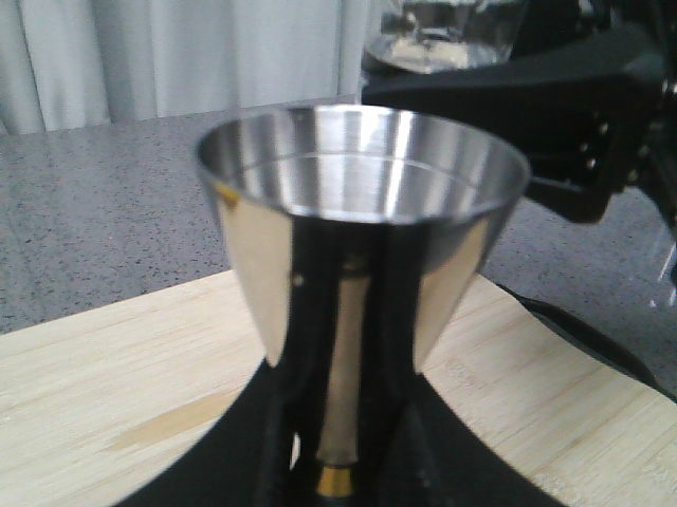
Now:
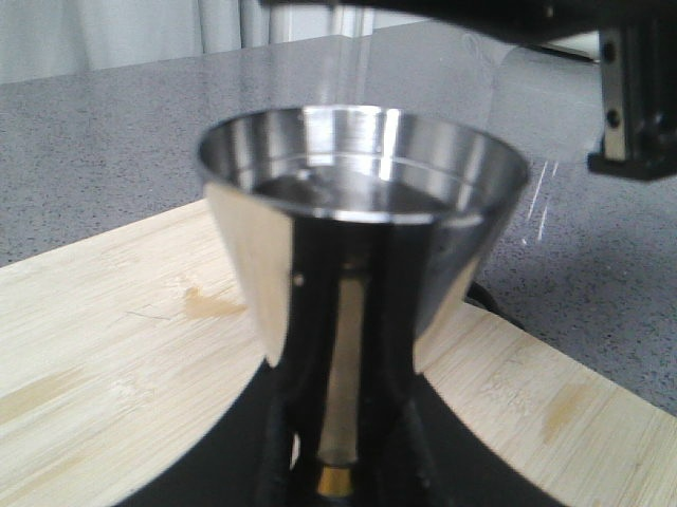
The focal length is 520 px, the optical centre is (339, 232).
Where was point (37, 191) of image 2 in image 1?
[198, 217]
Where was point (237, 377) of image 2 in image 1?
hidden
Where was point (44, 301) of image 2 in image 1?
[212, 321]
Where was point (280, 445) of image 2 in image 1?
on the gripper
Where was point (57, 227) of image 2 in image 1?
[216, 252]
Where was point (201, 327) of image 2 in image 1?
hidden
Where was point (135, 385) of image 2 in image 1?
hidden
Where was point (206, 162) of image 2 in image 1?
on the gripper
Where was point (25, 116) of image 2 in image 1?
[187, 147]
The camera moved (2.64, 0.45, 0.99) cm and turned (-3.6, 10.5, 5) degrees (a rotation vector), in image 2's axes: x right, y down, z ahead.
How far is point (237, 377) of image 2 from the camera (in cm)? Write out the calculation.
Same point in image 1: hidden, so can't triangulate
Estimated depth ~ 20.8 cm
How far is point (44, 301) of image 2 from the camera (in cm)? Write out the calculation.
Same point in image 1: (212, 321)
Lens distortion: small
Without the rotation = (212, 321) rotated by (3.6, -10.5, -5) degrees = (114, 308)
Shift in x = 114 - 44 = 70 px
Pixels from centre = 114 - 339 = -225 px
Depth = (focal length * move right - pixels from centre * move ahead) / shift = (520 * 2.64 - (-225) * 0.99) / 70 = (1372.8 - (-222.75)) / 70 = 1595.55 / 70 = 22.8 cm
